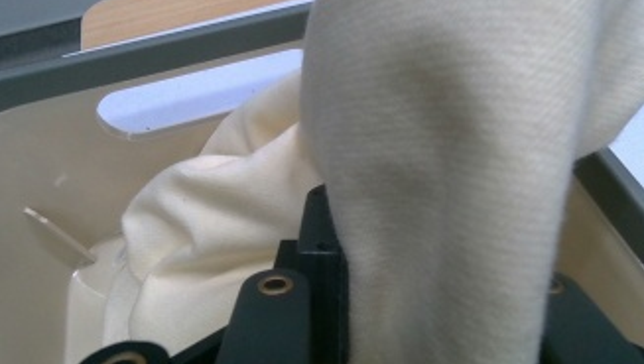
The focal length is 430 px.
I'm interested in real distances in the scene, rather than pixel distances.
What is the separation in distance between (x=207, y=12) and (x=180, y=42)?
210mm

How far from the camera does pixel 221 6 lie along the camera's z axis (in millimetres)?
334

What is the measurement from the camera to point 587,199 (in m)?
0.109

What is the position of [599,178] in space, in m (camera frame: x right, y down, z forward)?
(0.070, -0.001, 0.105)

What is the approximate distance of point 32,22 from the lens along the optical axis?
1221 millimetres

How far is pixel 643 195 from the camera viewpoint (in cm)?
9.7

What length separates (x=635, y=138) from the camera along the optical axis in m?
0.214

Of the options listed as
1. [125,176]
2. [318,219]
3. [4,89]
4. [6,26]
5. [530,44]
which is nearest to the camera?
[530,44]

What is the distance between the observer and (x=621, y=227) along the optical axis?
0.330 feet

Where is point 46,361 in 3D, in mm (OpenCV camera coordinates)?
(-104, 68, 162)

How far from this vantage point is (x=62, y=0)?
120.2cm

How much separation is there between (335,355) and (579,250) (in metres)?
0.077

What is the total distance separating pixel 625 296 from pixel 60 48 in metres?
1.496

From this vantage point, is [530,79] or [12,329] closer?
[530,79]

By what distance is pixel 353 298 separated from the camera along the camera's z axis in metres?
0.082

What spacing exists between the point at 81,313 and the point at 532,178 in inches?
7.50

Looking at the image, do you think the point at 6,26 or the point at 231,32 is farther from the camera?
the point at 6,26
